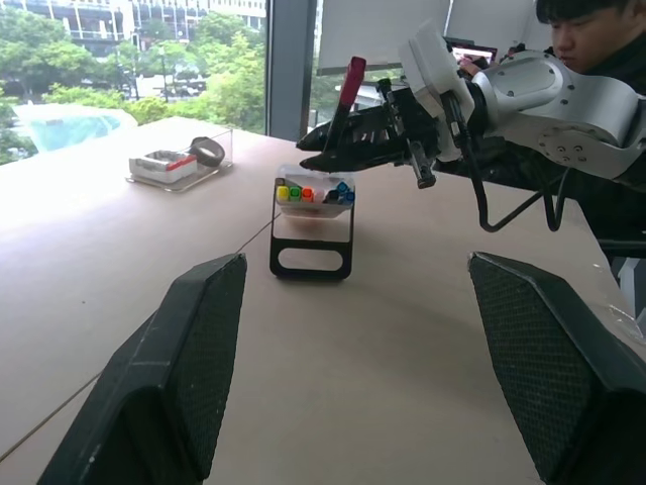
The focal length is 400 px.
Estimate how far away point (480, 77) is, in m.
0.29
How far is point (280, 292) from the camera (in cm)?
35.1
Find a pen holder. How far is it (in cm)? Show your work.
Pixel: (310, 199)
Edge pixels: (309, 279), (315, 171)
Size in the image = sqrt((315 - 309)^2 + (279 - 171)^2) = 108 px
True size: about 9.8 cm
Depth = focal length * true size / size in the image = 400 * 9.8 / 108 = 36.3 cm
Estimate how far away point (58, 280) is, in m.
0.33
